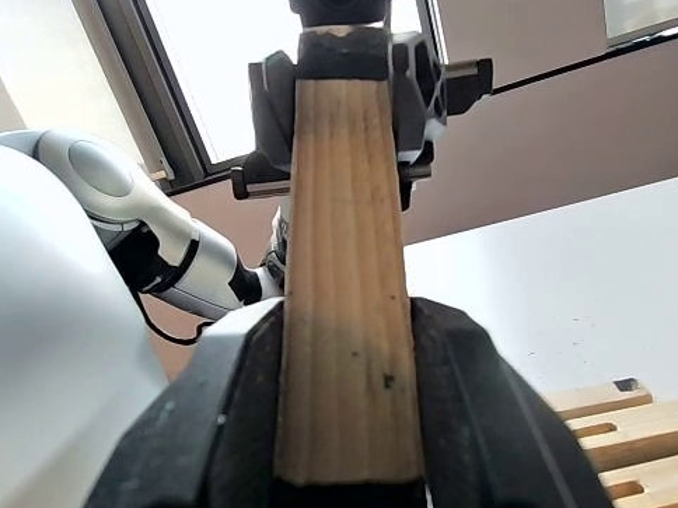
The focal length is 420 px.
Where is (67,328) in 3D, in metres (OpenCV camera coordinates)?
(-0.133, 0.037, 0.216)

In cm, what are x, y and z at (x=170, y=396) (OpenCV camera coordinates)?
(-2.6, 2.2, 6.6)

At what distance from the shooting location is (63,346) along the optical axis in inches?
8.29

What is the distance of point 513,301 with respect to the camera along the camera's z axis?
21.02 inches

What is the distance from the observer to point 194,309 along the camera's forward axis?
1.375ft

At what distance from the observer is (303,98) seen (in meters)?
0.131

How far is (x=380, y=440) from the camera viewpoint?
83 mm

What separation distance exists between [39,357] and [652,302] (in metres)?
0.529

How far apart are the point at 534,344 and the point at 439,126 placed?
352 mm

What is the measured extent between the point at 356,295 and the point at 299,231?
24mm

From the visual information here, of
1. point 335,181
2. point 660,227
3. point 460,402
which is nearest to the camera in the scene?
point 460,402

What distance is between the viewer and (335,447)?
83 millimetres

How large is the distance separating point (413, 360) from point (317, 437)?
1.01 inches

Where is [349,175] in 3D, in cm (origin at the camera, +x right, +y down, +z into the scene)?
(0.3, -2.1, 11.8)

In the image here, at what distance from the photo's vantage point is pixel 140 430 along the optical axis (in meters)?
0.062

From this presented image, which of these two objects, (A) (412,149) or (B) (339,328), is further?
(A) (412,149)

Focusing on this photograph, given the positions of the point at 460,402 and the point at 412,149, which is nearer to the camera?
the point at 460,402

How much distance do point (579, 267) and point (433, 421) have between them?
575 mm

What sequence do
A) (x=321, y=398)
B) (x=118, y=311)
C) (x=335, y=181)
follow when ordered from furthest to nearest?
(x=118, y=311) > (x=335, y=181) > (x=321, y=398)

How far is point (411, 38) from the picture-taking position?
147 mm

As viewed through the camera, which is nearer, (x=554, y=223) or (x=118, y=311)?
(x=118, y=311)

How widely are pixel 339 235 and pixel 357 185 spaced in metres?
0.017

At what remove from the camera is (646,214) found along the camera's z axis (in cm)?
64.1
